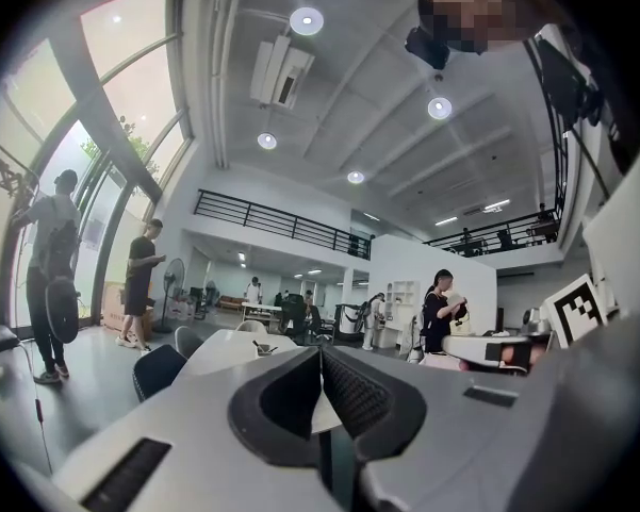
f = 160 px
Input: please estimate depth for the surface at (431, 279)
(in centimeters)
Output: 332.9 centimeters
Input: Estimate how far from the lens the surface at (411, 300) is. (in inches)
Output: 142.4 inches
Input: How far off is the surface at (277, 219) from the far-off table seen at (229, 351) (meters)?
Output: 4.262 meters
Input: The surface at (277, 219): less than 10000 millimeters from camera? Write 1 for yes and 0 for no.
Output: 1
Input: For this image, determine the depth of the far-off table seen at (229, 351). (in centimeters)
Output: 77.5 centimeters
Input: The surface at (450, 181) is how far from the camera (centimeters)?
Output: 460.1 centimeters
